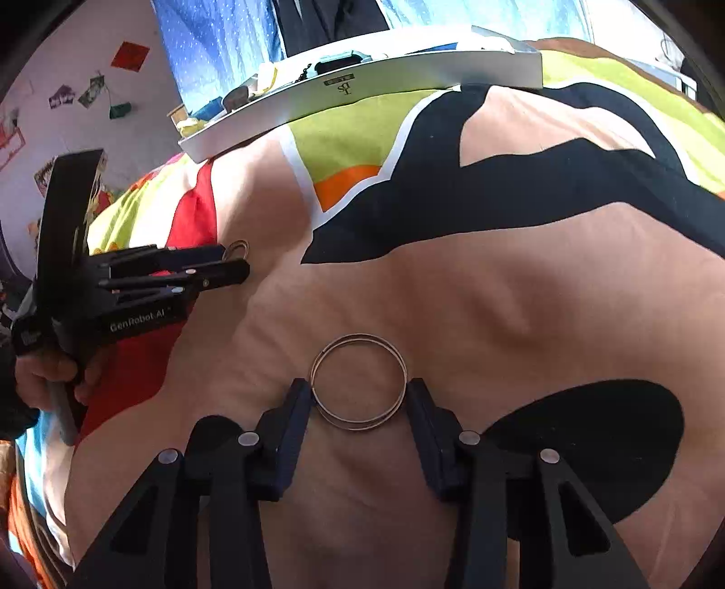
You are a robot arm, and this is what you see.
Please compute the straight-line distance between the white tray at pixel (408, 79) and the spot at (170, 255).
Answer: 23.3 cm.
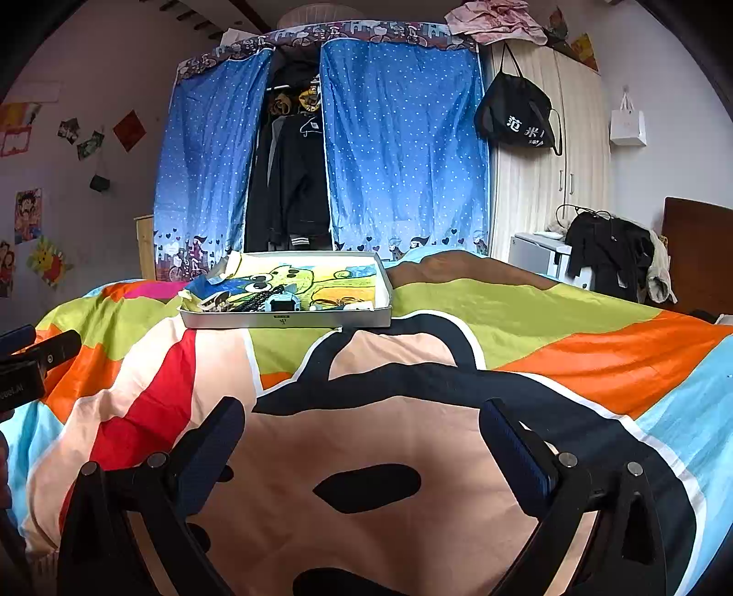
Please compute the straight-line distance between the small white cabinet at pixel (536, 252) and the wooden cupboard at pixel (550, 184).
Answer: 44.5 cm.
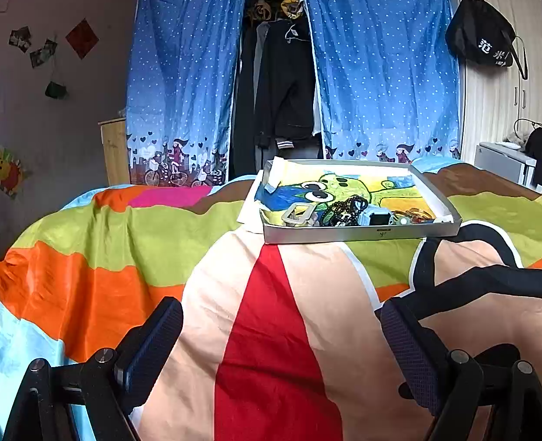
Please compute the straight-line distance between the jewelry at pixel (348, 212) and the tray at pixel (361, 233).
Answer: 6.4 cm.
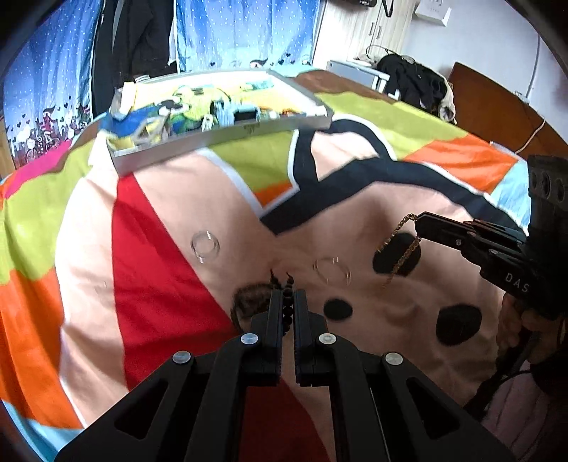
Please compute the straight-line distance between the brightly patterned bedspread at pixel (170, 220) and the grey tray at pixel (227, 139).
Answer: 12.6 cm.
